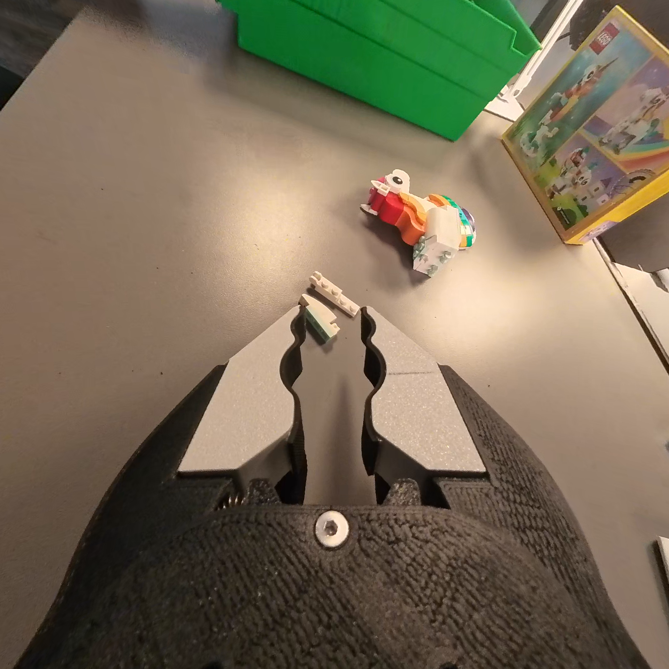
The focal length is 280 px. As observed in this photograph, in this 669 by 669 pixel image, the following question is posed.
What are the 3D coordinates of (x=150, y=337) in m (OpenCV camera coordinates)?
(-0.092, 0.001, 0.140)

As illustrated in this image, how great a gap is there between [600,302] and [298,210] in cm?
34.5

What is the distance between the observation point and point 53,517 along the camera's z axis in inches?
4.06

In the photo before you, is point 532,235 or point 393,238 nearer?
point 393,238

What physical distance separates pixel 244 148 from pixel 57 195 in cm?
12.6

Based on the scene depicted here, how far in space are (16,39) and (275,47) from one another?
1.659m

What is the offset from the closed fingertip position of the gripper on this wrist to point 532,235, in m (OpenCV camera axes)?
(0.230, -0.101, 0.172)

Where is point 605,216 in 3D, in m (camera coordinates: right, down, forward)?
(0.300, -0.131, 0.311)

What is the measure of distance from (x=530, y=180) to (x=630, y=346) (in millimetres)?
237

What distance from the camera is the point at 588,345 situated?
0.890 ft

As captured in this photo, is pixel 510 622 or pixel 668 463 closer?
pixel 510 622

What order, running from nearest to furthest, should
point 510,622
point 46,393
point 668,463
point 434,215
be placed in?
point 510,622 → point 46,393 → point 434,215 → point 668,463

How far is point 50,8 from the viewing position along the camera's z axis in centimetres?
122.0

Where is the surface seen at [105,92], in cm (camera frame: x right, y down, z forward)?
(-15.9, -16.7, 19.4)

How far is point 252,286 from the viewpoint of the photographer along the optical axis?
17.2 cm

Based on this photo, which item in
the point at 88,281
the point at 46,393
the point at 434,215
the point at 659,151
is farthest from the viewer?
the point at 659,151

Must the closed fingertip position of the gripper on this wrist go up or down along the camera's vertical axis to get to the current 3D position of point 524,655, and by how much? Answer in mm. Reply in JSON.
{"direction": "down", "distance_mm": 56}

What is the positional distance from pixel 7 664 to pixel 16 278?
14.4 centimetres

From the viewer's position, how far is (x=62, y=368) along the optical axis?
123 mm

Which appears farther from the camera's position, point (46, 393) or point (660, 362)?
point (660, 362)

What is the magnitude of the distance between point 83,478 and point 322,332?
12.4 centimetres

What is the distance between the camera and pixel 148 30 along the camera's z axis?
238 mm

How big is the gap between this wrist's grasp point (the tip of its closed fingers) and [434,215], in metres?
0.129

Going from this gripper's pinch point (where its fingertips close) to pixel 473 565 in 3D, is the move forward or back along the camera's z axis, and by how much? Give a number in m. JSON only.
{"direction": "back", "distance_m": 0.108}

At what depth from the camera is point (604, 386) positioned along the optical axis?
25.3cm

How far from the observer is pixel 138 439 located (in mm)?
122

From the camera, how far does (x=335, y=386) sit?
0.163 metres
